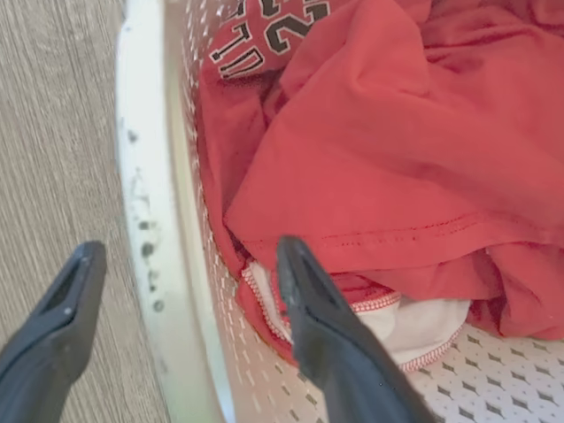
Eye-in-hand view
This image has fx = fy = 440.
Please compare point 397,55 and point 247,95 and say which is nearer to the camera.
point 397,55
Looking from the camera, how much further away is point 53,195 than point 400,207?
roughly 1.3 in
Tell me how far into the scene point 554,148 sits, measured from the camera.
roughly 8.2 in
